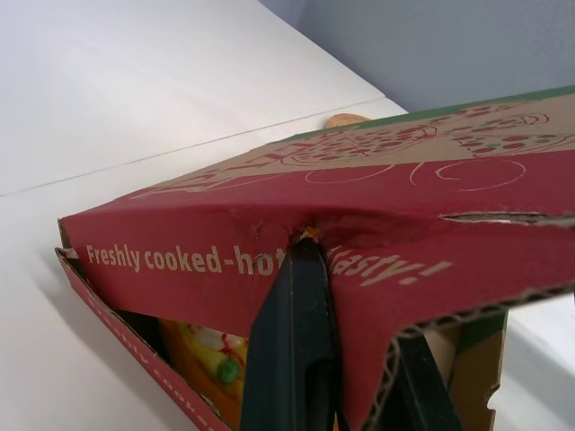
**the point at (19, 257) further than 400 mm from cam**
No.

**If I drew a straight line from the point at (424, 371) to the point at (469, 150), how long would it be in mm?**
About 73 mm, straight-line.

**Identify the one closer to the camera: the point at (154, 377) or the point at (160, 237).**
Should be the point at (160, 237).

